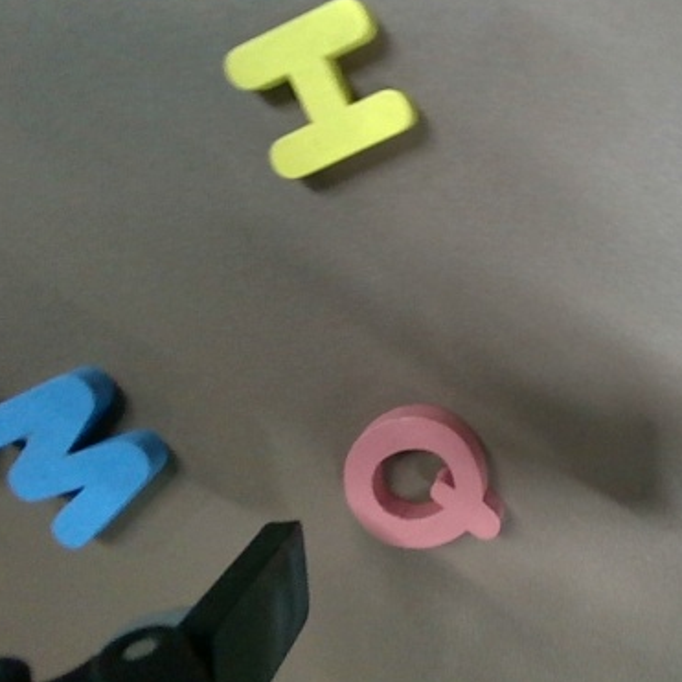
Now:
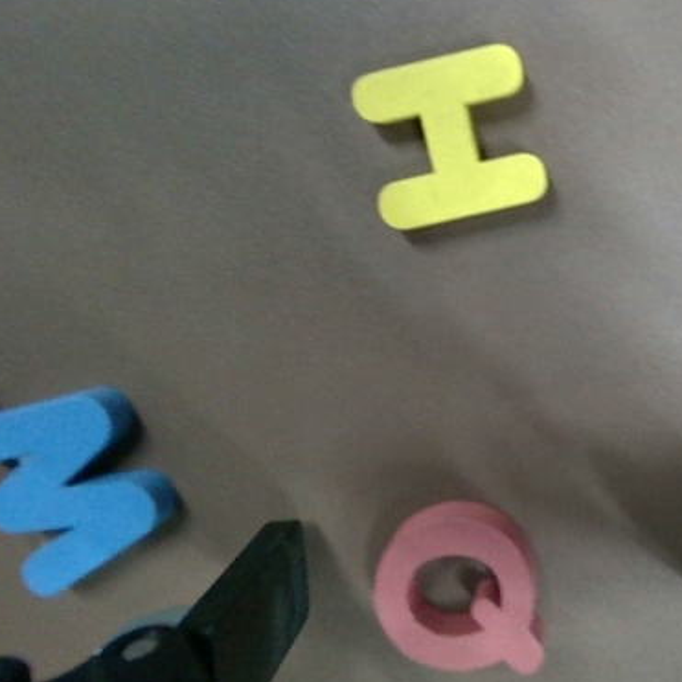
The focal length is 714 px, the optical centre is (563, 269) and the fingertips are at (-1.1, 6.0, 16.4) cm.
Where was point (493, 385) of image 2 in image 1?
[415, 305]
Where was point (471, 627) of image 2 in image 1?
[434, 508]
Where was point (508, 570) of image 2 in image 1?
[454, 454]
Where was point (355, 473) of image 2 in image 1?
[313, 400]
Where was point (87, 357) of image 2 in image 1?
[63, 344]
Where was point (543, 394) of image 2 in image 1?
[460, 310]
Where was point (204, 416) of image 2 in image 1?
[174, 375]
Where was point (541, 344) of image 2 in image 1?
[446, 259]
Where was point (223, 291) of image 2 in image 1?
[163, 264]
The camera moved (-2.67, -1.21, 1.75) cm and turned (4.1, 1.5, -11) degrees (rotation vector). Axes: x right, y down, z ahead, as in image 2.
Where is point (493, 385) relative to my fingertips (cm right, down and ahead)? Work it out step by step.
In image 1: (415, 305)
Lens distortion: small
Without the rotation = (415, 305) rotated by (-4.1, -1.5, 11) degrees = (386, 325)
Disparity in x = 386 - 493 = -107 px
Pixels from centre = 386 - 563 = -177 px
Depth = (focal length * move right - pixels from centre * move ahead) / disparity = (714 * (-2.67) - (-177) * 1.75) / (-107) = (-1906.38 - (-309.75)) / (-107) = -1596.63 / (-107) = 14.9 cm
Right of the camera = (x - centre x) * depth / focal length = (493 - 563) * 14.9 / 714 = -1.5 cm
Down from the camera = (y - centre y) * depth / focal length = (385 - 269) * 14.9 / 714 = 2.4 cm
Offset = (right, down, depth) - fingertips = (-1.5, 2.4, 14.9) - (-1.1, 6.0, 16.4) = (-0.4, -3.6, -1.5) cm
Between the fingers? no
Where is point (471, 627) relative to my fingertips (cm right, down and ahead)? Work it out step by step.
In image 1: (434, 508)
Lens distortion: small
Without the rotation = (434, 508) rotated by (-4.1, -1.5, 11) degrees = (361, 535)
Disparity in x = 361 - 471 = -110 px
Pixels from centre = 361 - 563 = -202 px
Depth = (focal length * move right - pixels from centre * move ahead) / disparity = (714 * (-2.67) - (-202) * 1.75) / (-110) = (-1906.38 - (-353.5)) / (-110) = -1552.88 / (-110) = 14.1 cm
Right of the camera = (x - centre x) * depth / focal length = (471 - 563) * 14.1 / 714 = -1.8 cm
Down from the camera = (y - centre y) * depth / focal length = (627 - 269) * 14.1 / 714 = 7.1 cm
Offset = (right, down, depth) - fingertips = (-1.8, 7.1, 14.1) - (-1.1, 6.0, 16.4) = (-0.7, 1.1, -2.3) cm
Between the fingers? yes
